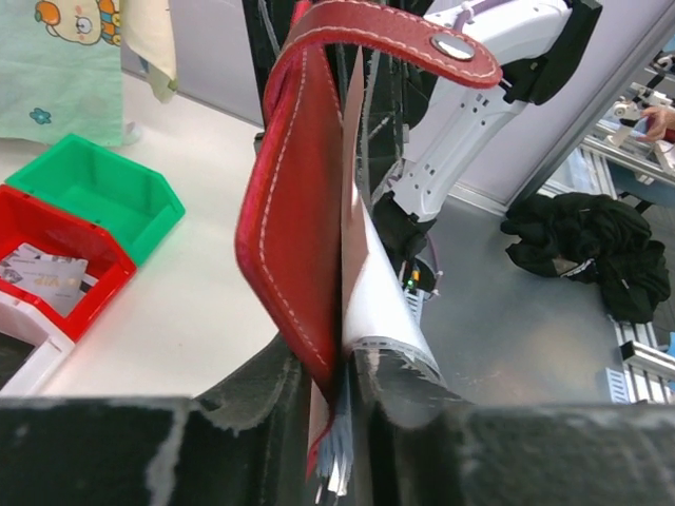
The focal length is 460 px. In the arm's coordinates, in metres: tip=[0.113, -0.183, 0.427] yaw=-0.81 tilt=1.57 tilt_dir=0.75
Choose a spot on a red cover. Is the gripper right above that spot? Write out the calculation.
Red cover: at (297, 211)
Spot straight below the gripper: (329, 311)
Gap right in the image ~ -0.022 m
Gap up in the image ~ -0.015 m, after correcting for the viewing angle (in raw pixels, the point is above the landing spot)
Image right, in the arm's axes = (cos(yaw), sin(yaw)) = (cos(-0.81), sin(-0.81)) = (0.689, -0.724)
Image up, in the arm's axes = (-sin(yaw), cos(yaw)) = (0.724, 0.689)
Move = gap right * image right + gap up * image up = -0.022 * (0.689, -0.724) + (-0.015) * (0.724, 0.689) = (-0.026, 0.006) m
Target = tip + move = (0.113, -0.183) + (-0.026, 0.006) = (0.087, -0.177) m
Length of the move = sqrt((-0.026)**2 + 0.006**2) = 0.027 m
Lined up (within 0.02 m)? 0.027 >= 0.02, so no
